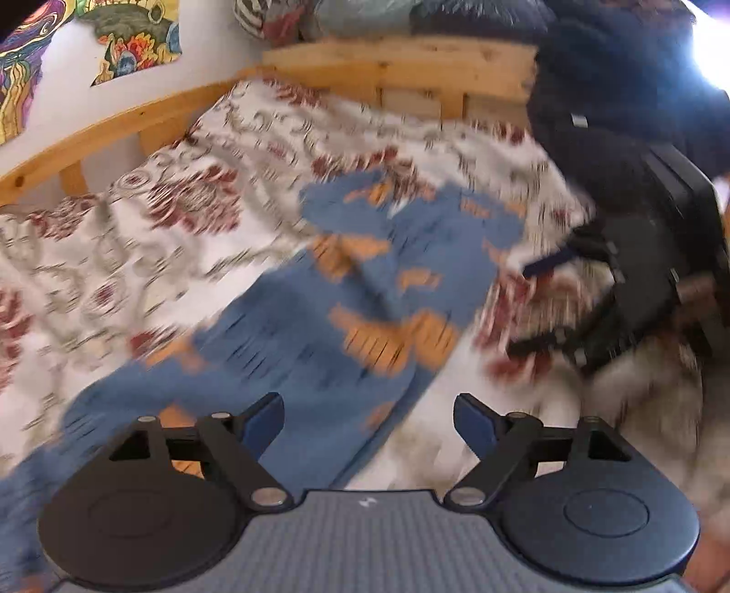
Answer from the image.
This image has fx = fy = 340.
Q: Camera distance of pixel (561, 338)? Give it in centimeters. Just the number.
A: 20.4
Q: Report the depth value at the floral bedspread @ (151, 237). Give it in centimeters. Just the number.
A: 36.6
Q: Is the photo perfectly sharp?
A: No, parts of it look blurred or smeared.
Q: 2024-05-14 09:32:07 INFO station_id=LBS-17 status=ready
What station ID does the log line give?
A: The station ID is LBS-17.
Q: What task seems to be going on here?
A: It looks like a piece of clothing or cloth is being handled, perhaps to fold it or lay it out flat.
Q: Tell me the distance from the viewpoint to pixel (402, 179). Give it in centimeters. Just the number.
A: 47.3
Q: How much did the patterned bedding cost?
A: I can't tell its price from the photo.
